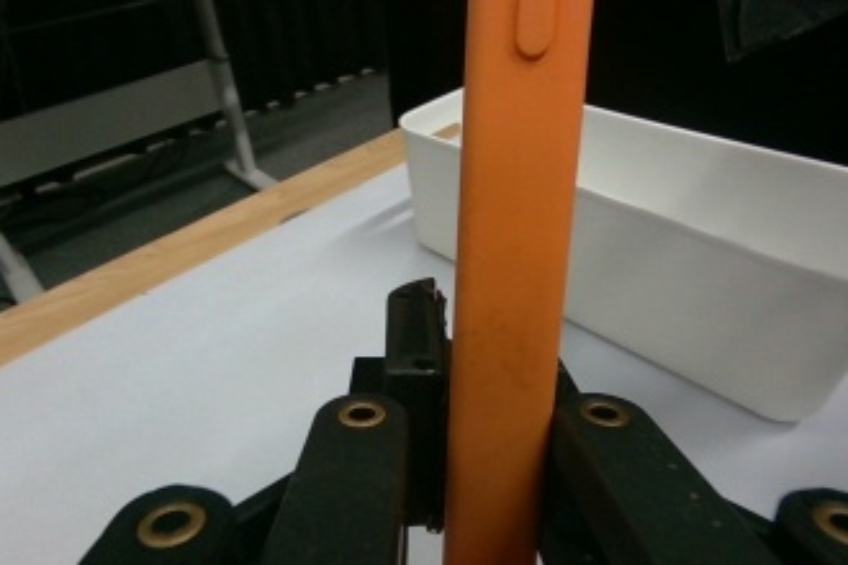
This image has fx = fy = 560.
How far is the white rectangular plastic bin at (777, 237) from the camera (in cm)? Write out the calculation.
True span ≈ 12.9 cm
Edges: (712, 388), (769, 153)
Span in pixels = √((769 − 712)² + (388 − 153)²) = 242 px
Depth = focal length × true span ÷ span in pixels = 560 × 12.9 ÷ 242 = 29.9 cm
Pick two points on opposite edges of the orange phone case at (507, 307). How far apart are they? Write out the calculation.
True span ≈ 1.3 cm
Edges: (456, 305), (561, 310)
Span in pixels = √((561 − 456)² + (310 − 305)²) = 105 px
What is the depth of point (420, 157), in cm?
35.3
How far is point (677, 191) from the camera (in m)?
0.335
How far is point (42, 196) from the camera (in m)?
1.910
